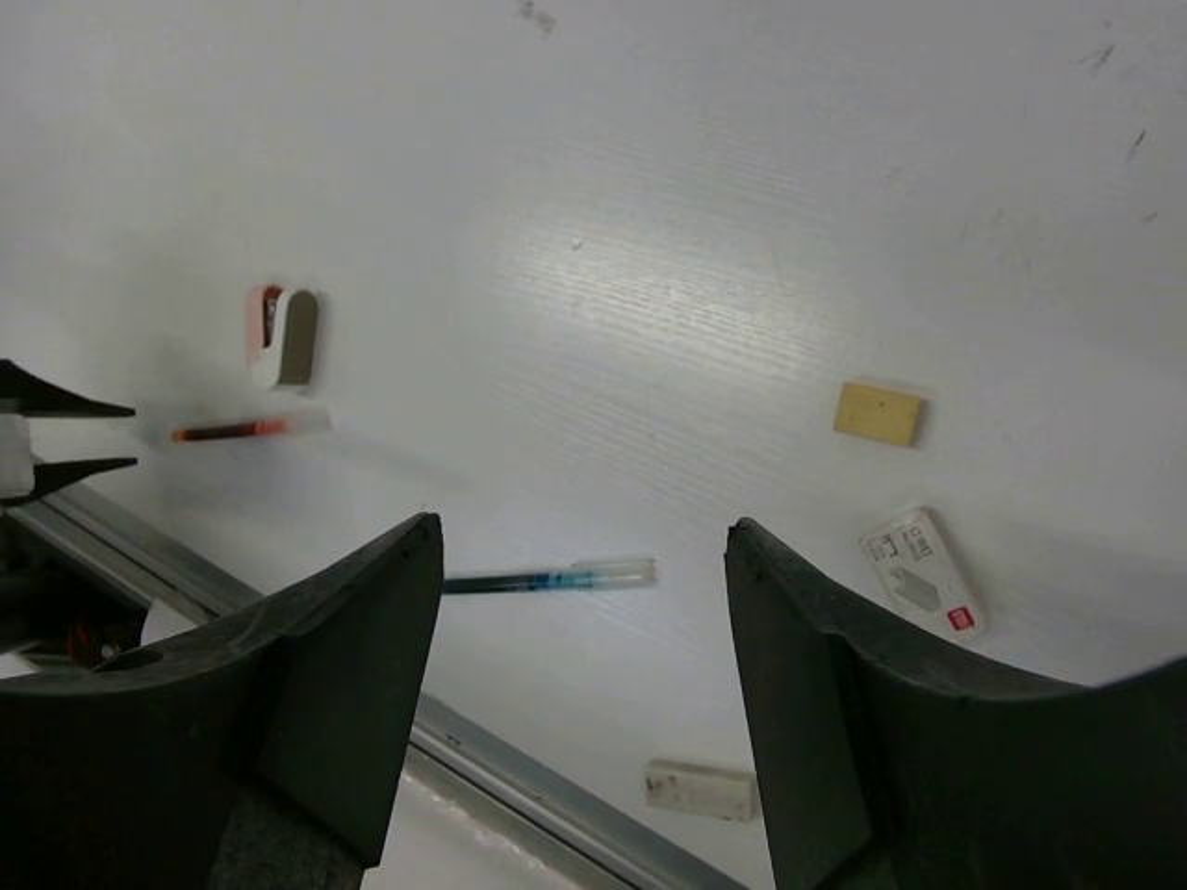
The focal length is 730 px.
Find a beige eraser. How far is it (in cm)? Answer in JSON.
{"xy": [872, 412], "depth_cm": 31.0}
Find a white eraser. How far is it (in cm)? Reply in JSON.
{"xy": [714, 792], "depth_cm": 35.5}
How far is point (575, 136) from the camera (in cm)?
37.4
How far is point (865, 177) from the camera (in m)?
0.317
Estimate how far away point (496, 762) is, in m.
0.419
